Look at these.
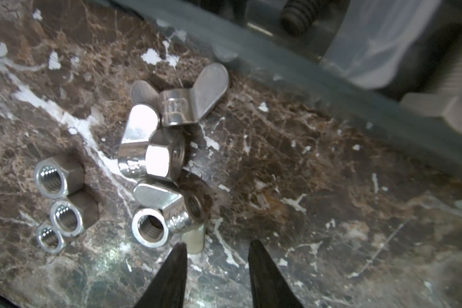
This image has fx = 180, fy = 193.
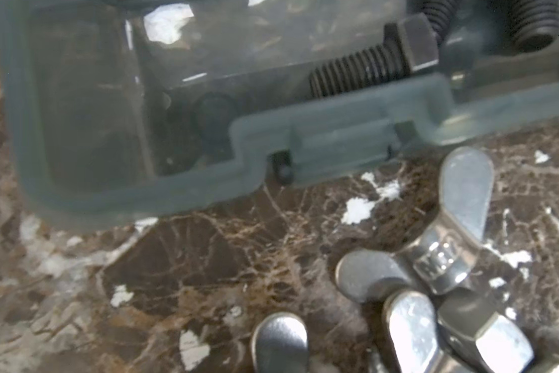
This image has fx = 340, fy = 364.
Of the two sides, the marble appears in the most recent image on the left.
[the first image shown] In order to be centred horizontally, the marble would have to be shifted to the left.
